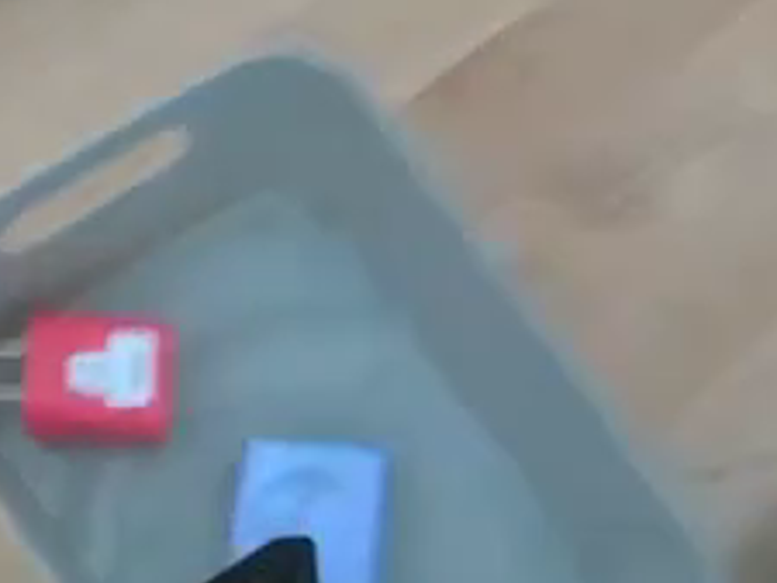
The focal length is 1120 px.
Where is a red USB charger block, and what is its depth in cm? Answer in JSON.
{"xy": [91, 394], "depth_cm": 29.7}
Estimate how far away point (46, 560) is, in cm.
27.3
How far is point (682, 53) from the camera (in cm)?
40.5
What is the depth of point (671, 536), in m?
0.294
